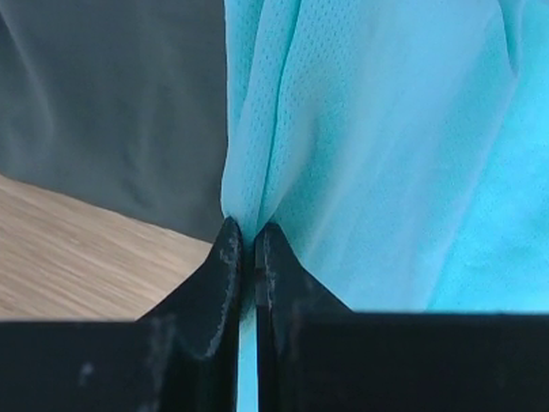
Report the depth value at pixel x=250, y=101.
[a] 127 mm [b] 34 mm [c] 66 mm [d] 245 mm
[a]
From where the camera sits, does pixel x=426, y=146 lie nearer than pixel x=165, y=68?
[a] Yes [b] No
[a]
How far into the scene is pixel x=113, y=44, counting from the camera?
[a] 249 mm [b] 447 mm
[a]
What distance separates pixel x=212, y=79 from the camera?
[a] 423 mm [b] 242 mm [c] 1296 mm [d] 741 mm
[b]
